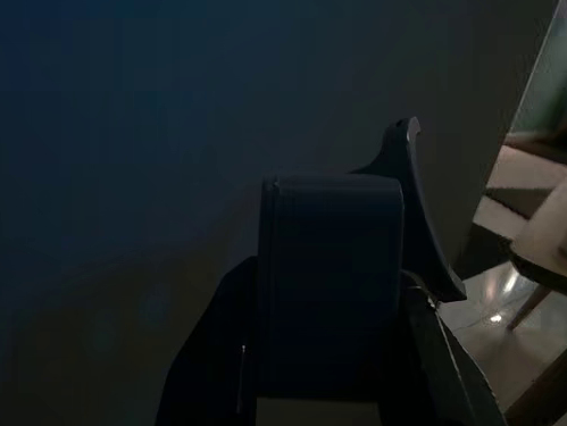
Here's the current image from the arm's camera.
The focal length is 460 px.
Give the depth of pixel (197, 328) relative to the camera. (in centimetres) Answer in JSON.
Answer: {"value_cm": 7.9}
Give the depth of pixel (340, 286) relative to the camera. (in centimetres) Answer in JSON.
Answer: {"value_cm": 8.1}
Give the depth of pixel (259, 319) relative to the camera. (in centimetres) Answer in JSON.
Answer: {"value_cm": 8.2}
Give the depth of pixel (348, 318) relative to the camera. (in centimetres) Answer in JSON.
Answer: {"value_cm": 8.2}
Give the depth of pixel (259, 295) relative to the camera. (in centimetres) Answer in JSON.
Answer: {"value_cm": 8.1}
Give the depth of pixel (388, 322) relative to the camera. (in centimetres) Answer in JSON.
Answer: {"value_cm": 8.2}
